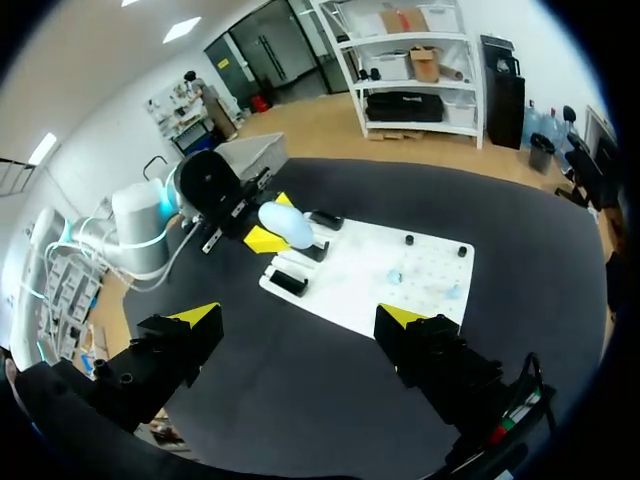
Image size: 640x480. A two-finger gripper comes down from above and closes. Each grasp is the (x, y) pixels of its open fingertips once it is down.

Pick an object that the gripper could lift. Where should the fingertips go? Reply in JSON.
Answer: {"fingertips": [[385, 285], [402, 268]]}

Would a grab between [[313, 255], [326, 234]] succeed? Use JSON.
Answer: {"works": false, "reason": "misses"}

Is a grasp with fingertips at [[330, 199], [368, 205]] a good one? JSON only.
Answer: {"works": false, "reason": "misses"}

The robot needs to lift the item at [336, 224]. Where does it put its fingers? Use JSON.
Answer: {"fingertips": [[322, 233], [334, 214]]}

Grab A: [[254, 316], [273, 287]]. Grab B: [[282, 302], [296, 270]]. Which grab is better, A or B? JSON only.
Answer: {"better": "B", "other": "finger_hits_object"}

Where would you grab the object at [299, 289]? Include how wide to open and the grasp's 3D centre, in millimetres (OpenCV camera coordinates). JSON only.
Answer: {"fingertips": [[288, 300], [302, 276]], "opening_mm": 42, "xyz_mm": [-16, 81, 302]}

